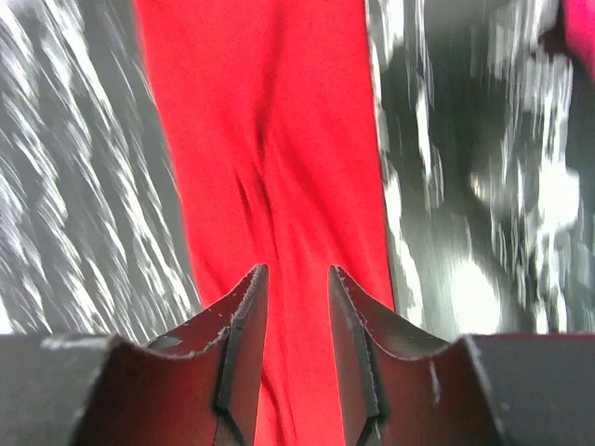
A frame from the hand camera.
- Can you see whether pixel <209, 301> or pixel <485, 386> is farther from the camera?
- Pixel <209, 301>.
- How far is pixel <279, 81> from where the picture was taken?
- Approximately 34.3 cm.
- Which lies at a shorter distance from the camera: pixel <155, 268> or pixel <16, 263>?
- Pixel <155, 268>.
